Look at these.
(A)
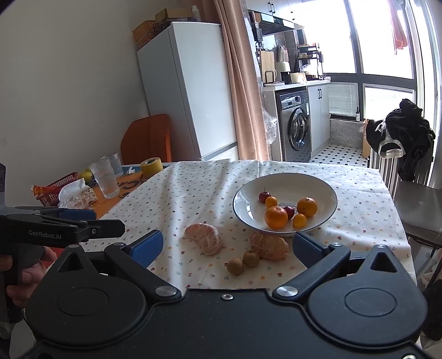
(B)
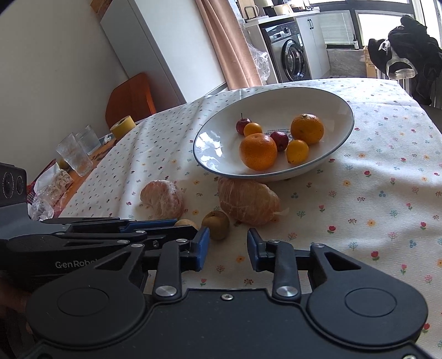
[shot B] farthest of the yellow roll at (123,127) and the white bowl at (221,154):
yellow roll
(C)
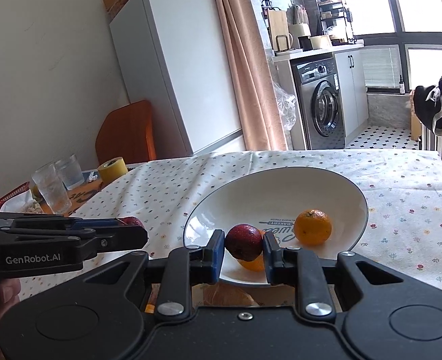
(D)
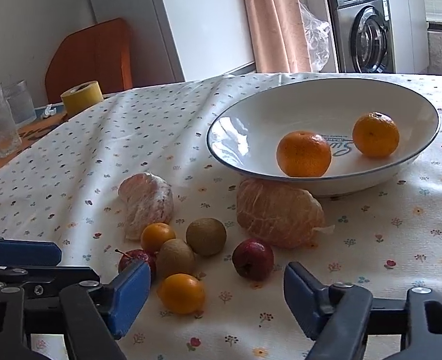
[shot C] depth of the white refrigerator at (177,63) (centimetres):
102.9
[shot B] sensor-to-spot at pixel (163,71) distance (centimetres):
95.9
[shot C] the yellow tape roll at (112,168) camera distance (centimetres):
63.3
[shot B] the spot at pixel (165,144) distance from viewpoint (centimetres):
40.9
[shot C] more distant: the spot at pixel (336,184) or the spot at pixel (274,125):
spot at pixel (274,125)
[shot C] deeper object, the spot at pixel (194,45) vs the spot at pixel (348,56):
spot at pixel (348,56)
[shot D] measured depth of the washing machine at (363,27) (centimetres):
169.7
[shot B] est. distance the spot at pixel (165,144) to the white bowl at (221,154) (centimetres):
18.5
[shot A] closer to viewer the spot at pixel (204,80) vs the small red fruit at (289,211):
small red fruit at (289,211)
